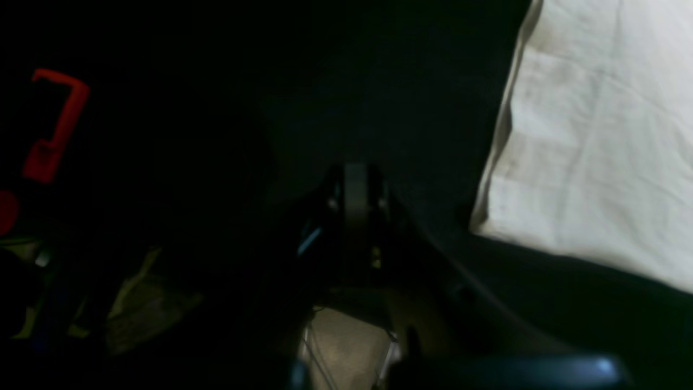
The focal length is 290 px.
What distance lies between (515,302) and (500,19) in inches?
6.66

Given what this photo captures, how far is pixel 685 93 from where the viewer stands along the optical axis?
0.180 meters

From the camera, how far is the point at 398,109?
0.172 m

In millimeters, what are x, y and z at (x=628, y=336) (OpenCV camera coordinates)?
(159, 80, 166)

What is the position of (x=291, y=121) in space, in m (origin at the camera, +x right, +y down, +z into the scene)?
(-0.034, -0.043, 0.167)

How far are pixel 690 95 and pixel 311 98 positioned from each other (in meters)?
0.237

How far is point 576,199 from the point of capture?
171 millimetres

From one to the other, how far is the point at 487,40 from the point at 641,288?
0.173 m

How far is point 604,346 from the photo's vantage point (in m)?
0.165

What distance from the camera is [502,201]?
0.168 m

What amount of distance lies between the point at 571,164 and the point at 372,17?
0.147m

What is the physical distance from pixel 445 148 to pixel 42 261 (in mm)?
217

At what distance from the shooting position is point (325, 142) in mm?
167

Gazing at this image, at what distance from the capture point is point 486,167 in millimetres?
170

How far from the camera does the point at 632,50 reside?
0.592 ft

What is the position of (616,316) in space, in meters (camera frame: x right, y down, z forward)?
(0.152, 0.068, 0.167)

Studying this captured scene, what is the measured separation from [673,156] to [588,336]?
0.121 metres

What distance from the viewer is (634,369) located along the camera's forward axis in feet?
0.540
